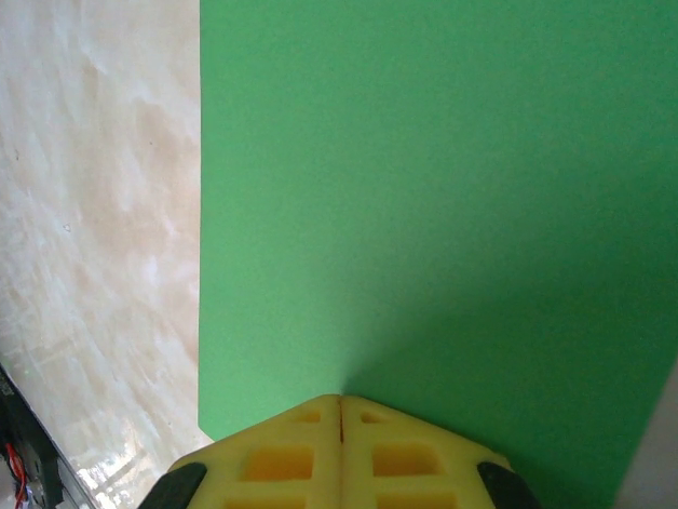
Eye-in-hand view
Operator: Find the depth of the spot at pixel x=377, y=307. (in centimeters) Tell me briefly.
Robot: Maybe 8.1 centimeters.
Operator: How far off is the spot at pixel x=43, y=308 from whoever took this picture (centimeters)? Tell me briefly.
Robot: Close to 23.0 centimeters.
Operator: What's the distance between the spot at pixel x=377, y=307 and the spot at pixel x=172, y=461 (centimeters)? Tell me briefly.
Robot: Straight line: 12.9 centimeters.
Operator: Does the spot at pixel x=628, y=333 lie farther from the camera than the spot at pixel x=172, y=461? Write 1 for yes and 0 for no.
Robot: 0
